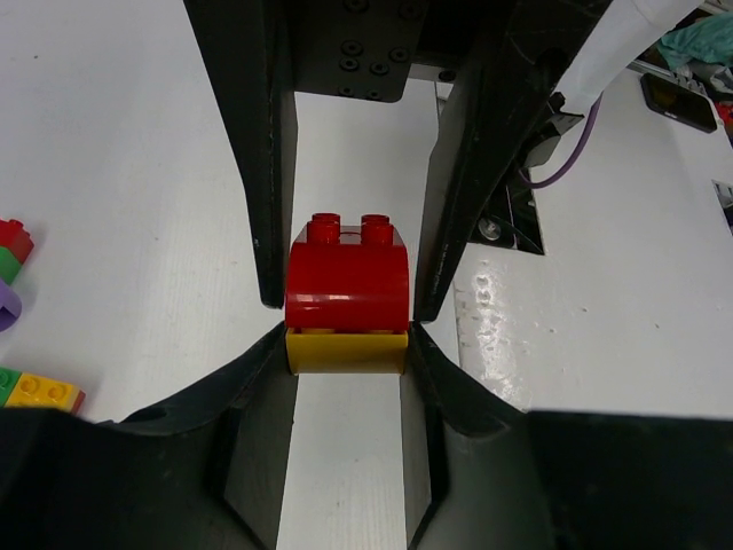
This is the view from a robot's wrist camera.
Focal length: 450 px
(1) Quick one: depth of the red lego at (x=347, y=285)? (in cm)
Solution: 11.7 cm
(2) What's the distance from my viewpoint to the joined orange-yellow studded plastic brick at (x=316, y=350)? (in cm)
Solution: 11.8 cm
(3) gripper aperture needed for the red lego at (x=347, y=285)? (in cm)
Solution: 3.2 cm
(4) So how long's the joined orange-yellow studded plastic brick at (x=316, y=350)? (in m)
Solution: 0.031 m
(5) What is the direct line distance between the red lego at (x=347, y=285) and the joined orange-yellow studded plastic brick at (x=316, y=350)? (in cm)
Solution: 1.9 cm
